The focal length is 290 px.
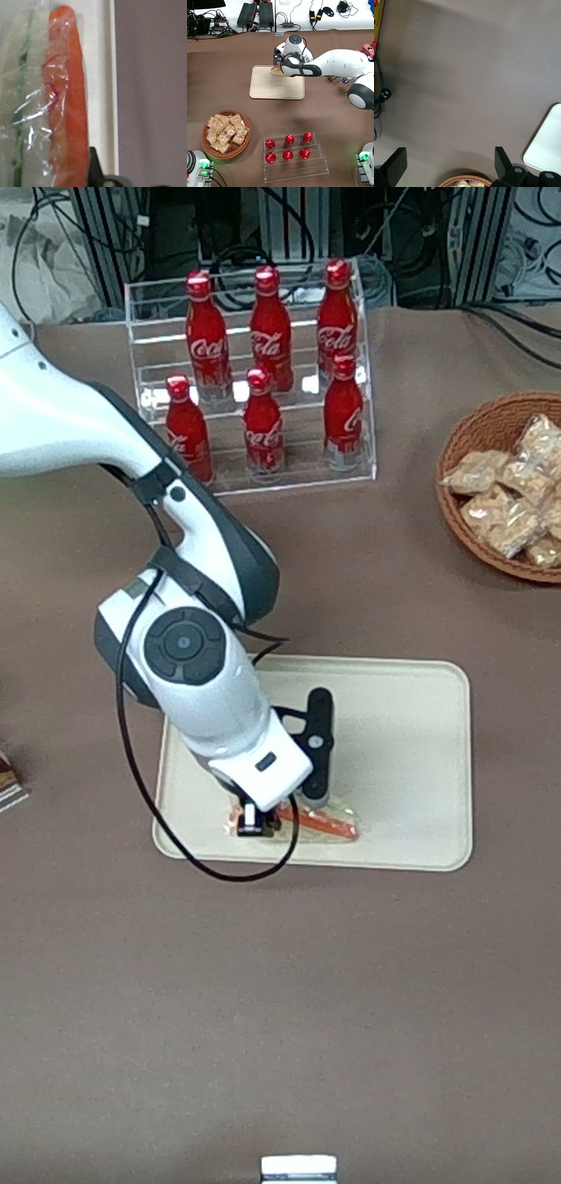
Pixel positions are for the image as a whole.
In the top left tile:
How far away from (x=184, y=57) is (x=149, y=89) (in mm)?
39

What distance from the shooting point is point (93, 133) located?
21.7cm

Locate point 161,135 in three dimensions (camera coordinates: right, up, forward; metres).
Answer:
(0.052, -0.032, 0.234)

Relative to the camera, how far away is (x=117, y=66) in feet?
0.725

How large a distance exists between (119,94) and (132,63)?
0.026 m

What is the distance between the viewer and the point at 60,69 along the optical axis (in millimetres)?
139

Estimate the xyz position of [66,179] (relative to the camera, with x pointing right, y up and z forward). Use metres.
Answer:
(-0.012, -0.035, 0.120)

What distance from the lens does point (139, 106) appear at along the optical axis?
0.746 feet

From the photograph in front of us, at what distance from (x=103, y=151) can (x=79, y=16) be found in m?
0.102

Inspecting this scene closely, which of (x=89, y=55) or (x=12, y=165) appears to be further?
(x=89, y=55)

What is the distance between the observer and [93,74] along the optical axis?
21.4 cm

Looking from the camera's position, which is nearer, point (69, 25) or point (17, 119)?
point (17, 119)

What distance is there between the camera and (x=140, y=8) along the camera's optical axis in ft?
0.729

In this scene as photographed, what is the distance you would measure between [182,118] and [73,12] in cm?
12.0

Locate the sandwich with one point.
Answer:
(42, 97)

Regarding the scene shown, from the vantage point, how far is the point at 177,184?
240mm

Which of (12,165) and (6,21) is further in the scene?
(6,21)

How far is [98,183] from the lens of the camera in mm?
115
